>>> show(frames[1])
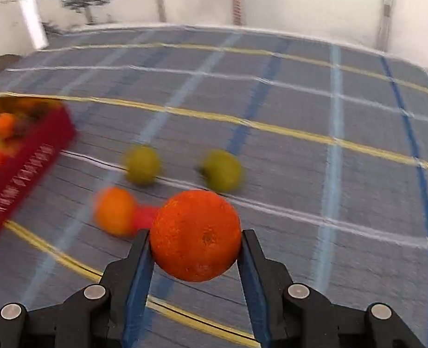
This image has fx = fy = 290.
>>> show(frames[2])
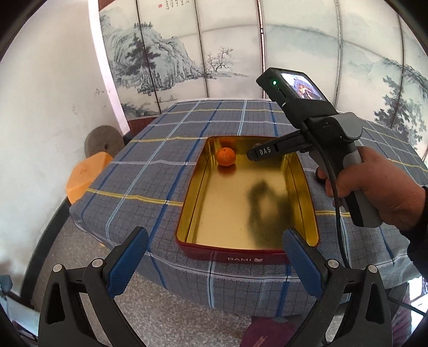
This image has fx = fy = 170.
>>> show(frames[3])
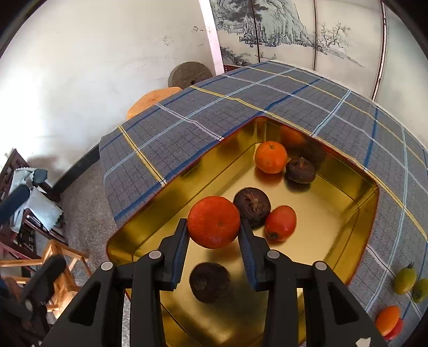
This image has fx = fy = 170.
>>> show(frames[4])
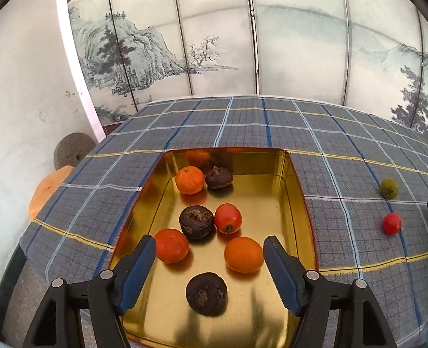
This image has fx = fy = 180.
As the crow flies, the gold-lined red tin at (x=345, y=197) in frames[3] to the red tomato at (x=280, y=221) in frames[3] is 10.9 cm.
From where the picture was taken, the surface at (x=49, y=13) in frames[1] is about 137.4 cm away.
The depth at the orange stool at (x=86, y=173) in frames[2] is 67.3 cm.
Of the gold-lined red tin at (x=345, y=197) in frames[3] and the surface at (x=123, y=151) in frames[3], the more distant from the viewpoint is the surface at (x=123, y=151) in frames[3].
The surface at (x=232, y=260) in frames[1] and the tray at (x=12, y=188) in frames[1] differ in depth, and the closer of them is the surface at (x=232, y=260) in frames[1].
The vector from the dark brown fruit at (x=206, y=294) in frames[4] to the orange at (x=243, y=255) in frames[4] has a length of 4.8 cm.
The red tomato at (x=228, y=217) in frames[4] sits 18.7 cm from the camera.
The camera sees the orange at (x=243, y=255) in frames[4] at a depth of 15.1 cm.
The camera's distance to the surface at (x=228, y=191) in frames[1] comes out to 25.1 cm.
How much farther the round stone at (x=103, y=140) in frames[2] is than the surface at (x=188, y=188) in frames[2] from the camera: 108.3 cm.
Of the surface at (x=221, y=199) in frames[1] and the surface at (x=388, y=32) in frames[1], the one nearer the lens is the surface at (x=221, y=199) in frames[1].
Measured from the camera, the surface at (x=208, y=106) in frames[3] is 31.5 cm away.
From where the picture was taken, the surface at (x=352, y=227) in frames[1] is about 21.7 cm away.
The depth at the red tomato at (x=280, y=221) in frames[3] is 13.4 cm.
